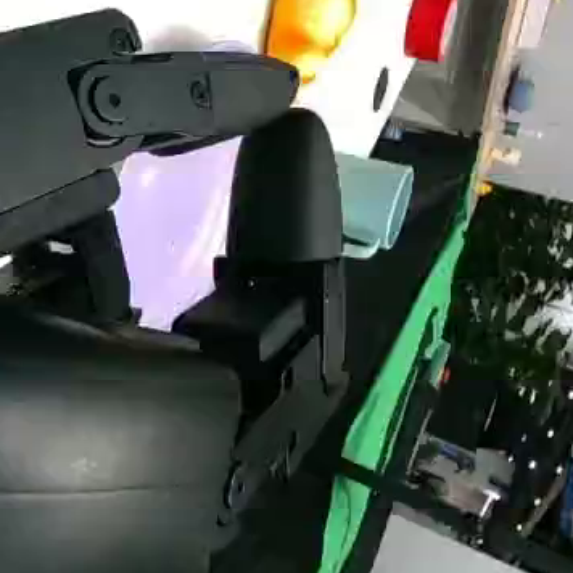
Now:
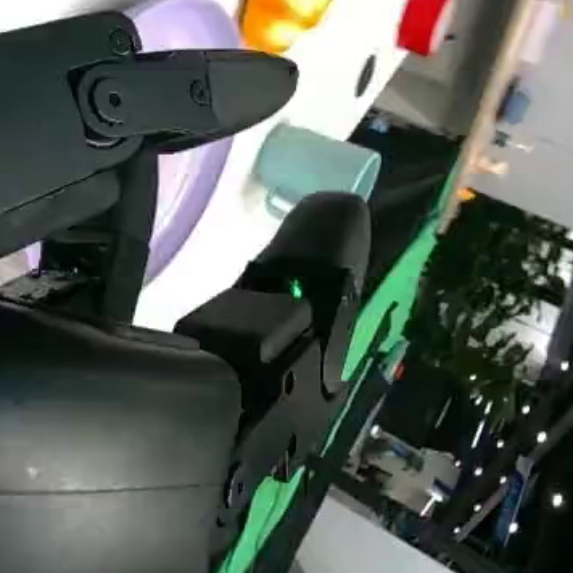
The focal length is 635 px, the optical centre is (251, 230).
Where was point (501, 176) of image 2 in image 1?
[515, 164]
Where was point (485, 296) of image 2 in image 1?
[515, 287]
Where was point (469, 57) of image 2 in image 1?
[469, 52]
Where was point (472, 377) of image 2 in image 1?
[512, 370]
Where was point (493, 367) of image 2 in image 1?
[534, 357]
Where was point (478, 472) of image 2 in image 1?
[533, 465]
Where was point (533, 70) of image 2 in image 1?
[532, 55]
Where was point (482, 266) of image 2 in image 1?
[507, 256]
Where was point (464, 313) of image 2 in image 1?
[496, 306]
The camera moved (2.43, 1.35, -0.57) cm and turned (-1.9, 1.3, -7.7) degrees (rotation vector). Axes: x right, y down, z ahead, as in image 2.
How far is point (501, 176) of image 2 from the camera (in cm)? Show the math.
Same point in image 1: (515, 164)
Lens distortion: small
Corrected for the turn = (515, 164) rotated by (1.9, -1.3, 7.7) degrees = (507, 178)
Shift in x = 507 - 501 = 6 px, too small to triangulate
Estimated depth ≈ 257.7 cm
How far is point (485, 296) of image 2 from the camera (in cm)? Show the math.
Same point in image 1: (515, 287)
Lens distortion: small
Corrected for the turn = (515, 287) rotated by (1.9, -1.3, 7.7) degrees = (489, 299)
Shift in x = 489 - 485 = 4 px, too small to triangulate
Estimated depth ≈ 409.6 cm
